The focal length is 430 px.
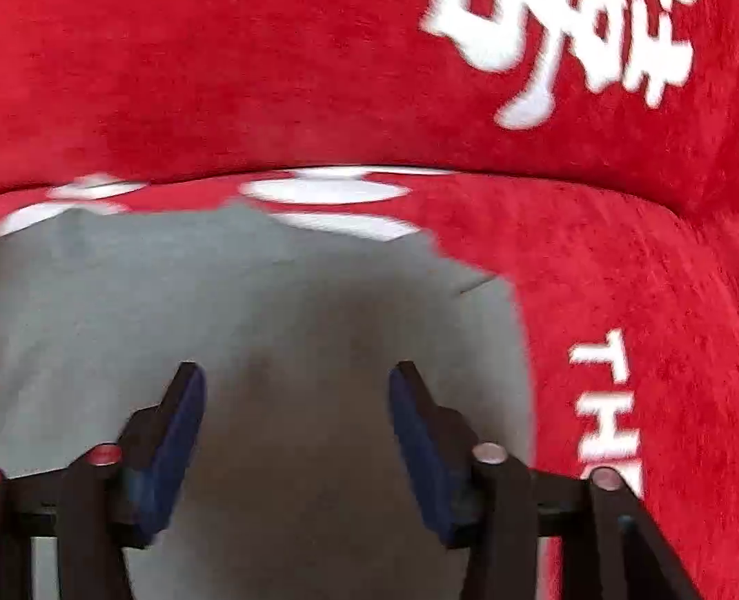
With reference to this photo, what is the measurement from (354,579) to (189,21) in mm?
273

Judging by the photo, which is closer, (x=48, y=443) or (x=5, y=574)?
(x=5, y=574)

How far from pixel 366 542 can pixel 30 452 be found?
0.508 feet

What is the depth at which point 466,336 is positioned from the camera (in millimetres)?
186

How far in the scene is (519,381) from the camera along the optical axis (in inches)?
6.76

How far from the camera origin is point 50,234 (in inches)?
9.18

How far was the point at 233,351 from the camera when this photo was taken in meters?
0.182

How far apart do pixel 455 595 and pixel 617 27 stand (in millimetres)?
285

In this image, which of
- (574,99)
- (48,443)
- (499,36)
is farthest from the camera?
(574,99)

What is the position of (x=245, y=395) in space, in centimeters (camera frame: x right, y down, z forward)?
(-5.1, 4.1, 16.9)

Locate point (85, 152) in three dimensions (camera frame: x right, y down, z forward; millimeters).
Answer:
(-208, -109, 249)

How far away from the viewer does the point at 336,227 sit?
0.231 m

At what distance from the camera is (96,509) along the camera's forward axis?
58 millimetres

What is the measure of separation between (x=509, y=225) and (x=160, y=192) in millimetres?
242

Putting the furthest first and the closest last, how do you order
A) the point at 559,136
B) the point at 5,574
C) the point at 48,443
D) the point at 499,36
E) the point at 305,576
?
the point at 559,136 → the point at 499,36 → the point at 48,443 → the point at 305,576 → the point at 5,574

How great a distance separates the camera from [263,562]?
0.419 ft

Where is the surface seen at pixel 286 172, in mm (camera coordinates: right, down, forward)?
(-57, -90, 285)

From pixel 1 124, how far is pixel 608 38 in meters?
0.429

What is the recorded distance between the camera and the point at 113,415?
0.522 feet

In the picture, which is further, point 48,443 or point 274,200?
point 274,200

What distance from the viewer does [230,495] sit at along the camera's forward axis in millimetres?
143

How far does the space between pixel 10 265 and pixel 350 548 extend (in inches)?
10.80

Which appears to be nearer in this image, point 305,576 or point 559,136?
point 305,576
